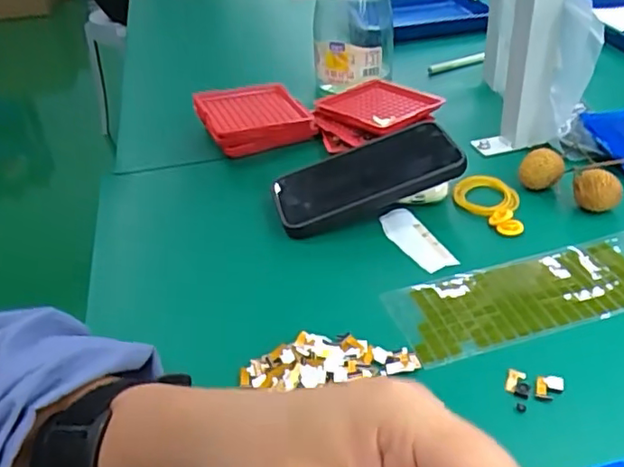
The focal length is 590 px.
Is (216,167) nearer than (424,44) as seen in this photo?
Yes

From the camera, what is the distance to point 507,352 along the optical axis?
0.37 metres

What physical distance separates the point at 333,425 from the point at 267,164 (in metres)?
0.41

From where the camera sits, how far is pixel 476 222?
498 mm

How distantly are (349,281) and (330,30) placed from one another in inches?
12.61

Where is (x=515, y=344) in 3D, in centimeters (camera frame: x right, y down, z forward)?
(13.0, 7.1, 37.8)

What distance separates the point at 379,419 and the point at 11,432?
0.17m

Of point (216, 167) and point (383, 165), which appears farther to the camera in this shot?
point (216, 167)

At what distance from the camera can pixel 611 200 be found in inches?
19.02

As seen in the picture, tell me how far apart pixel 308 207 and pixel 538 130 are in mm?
257

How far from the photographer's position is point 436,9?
0.96 metres

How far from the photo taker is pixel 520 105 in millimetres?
555

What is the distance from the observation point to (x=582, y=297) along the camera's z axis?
43.0 centimetres

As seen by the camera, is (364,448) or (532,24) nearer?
(364,448)

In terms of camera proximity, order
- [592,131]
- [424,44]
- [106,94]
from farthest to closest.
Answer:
[106,94] > [424,44] > [592,131]

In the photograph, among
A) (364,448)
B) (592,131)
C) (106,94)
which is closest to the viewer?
(364,448)

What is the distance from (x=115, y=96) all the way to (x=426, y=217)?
5.523 ft

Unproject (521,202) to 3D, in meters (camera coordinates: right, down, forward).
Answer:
(0.187, -0.028, 0.526)

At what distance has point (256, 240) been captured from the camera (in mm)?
603

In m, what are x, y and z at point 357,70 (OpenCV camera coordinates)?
(0.051, -0.183, 0.668)

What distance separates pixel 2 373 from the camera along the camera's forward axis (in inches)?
10.66

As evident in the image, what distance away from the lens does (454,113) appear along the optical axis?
0.65 m

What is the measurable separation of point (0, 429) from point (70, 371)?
0.04 metres
